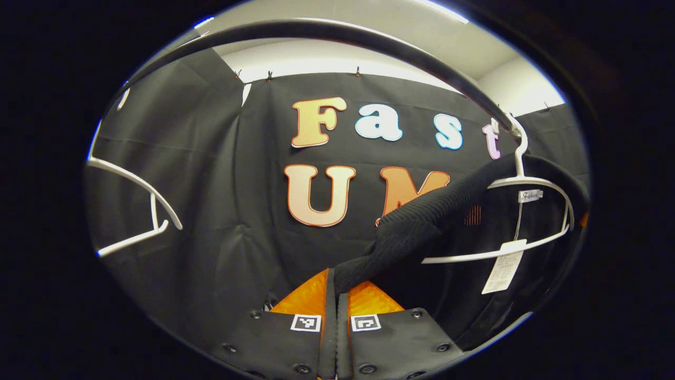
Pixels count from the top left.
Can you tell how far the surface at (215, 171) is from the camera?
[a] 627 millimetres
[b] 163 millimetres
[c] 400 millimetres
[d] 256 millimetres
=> [a] 627 millimetres
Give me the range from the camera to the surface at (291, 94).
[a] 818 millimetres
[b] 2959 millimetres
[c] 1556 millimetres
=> [a] 818 millimetres
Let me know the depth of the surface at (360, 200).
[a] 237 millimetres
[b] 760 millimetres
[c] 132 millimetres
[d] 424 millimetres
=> [b] 760 millimetres
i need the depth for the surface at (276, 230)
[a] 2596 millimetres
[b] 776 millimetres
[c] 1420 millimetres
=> [b] 776 millimetres
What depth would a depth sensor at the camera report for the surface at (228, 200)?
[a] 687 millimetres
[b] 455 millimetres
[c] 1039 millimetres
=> [a] 687 millimetres
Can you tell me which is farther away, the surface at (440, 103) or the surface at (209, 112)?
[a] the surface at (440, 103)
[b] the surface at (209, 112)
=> [a] the surface at (440, 103)
